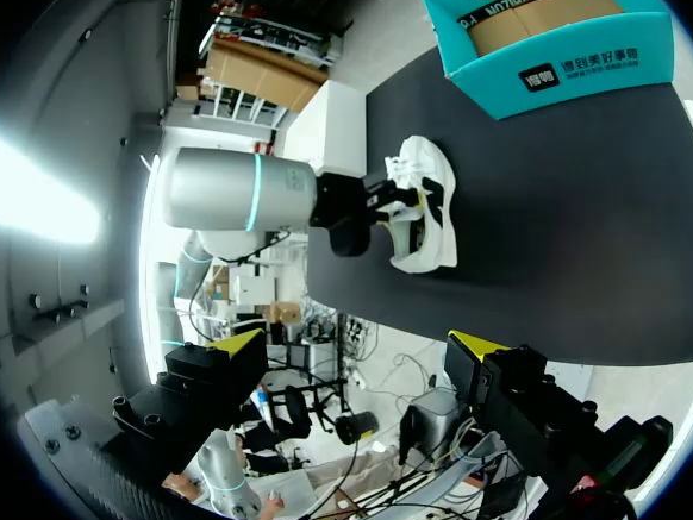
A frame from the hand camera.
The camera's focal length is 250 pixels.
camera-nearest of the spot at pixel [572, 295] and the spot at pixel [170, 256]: The spot at pixel [572, 295].
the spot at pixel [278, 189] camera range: 27 centimeters.
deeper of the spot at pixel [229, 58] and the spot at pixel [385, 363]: The spot at pixel [229, 58].
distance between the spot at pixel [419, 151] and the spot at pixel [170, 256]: 499 centimeters.
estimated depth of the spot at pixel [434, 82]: 47 centimeters.
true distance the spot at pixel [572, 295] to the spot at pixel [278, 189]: 42 centimeters.
